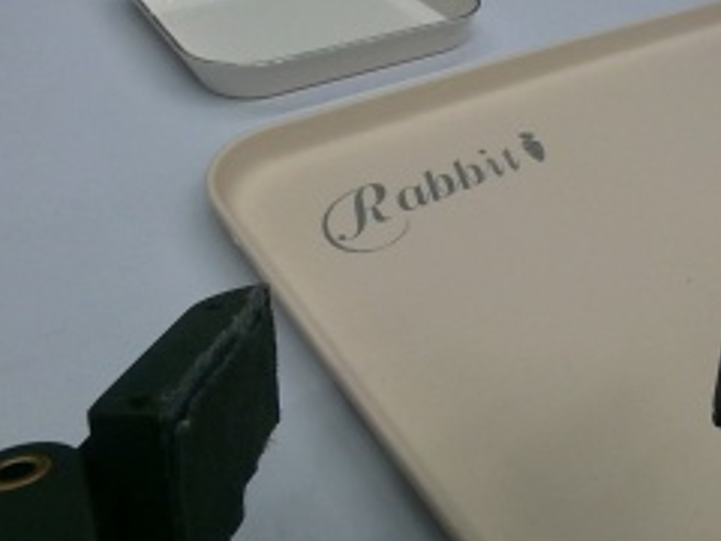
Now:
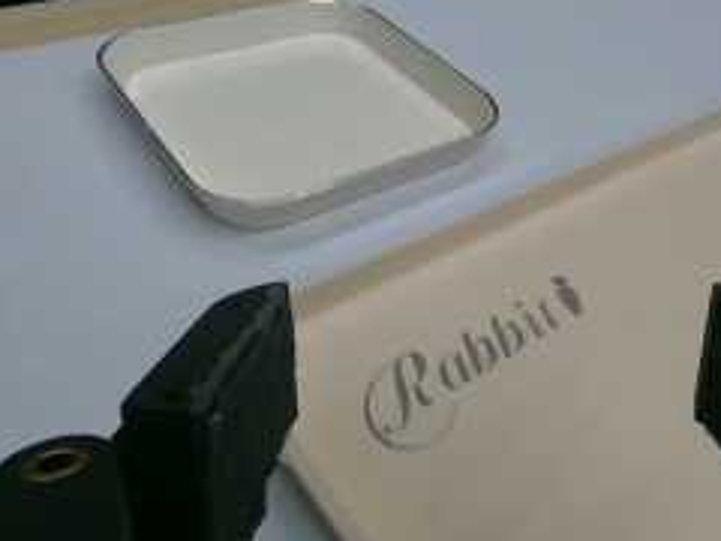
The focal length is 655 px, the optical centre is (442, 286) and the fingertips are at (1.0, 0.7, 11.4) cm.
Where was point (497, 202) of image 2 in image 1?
[466, 67]
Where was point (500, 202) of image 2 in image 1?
[469, 67]
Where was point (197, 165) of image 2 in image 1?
[192, 41]
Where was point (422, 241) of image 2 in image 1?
[390, 96]
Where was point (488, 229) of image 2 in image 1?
[458, 93]
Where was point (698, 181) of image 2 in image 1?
[681, 64]
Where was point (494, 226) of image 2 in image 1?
[464, 90]
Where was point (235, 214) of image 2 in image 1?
[226, 84]
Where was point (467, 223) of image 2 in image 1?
[435, 83]
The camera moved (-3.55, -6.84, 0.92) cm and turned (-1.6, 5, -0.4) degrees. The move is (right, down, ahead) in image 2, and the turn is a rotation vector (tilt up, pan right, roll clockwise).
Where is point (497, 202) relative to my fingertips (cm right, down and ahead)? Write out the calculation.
In image 1: (466, 67)
Lens distortion: small
With the camera's turn undone = (466, 67) rotated by (1.6, -5, 0.4) degrees = (410, 46)
Shift in y = 46 - 202 = -156 px
Pixels from centre = 46 - 286 = -240 px
Depth = (focal length * move down - pixels from centre * move ahead) / shift = (655 * (-6.84) - (-240) * 0.92) / (-156) = (-4480.2 - (-220.8)) / (-156) = -4259.4 / (-156) = 27.3 cm
Right of the camera = (x - centre x) * depth / focal length = (497 - 442) * 27.3 / 655 = 2.3 cm
Down from the camera = (y - centre y) * depth / focal length = (202 - 286) * 27.3 / 655 = -3.5 cm
Offset = (right, down, depth) - fingertips = (2.3, -3.5, 27.3) - (1.0, 0.7, 11.4) = (1.3, -4.2, 15.9) cm
Between the fingers? no
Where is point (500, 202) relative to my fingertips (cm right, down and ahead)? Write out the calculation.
In image 1: (469, 67)
Lens distortion: small
With the camera's turn undone = (469, 67) rotated by (1.6, -5, 0.4) degrees = (413, 46)
Shift in y = 46 - 202 = -156 px
Pixels from centre = 46 - 286 = -240 px
Depth = (focal length * move down - pixels from centre * move ahead) / shift = (655 * (-6.84) - (-240) * 0.92) / (-156) = (-4480.2 - (-220.8)) / (-156) = -4259.4 / (-156) = 27.3 cm
Right of the camera = (x - centre x) * depth / focal length = (500 - 442) * 27.3 / 655 = 2.4 cm
Down from the camera = (y - centre y) * depth / focal length = (202 - 286) * 27.3 / 655 = -3.5 cm
Offset = (right, down, depth) - fingertips = (2.4, -3.5, 27.3) - (1.0, 0.7, 11.4) = (1.4, -4.2, 15.9) cm
Between the fingers? no
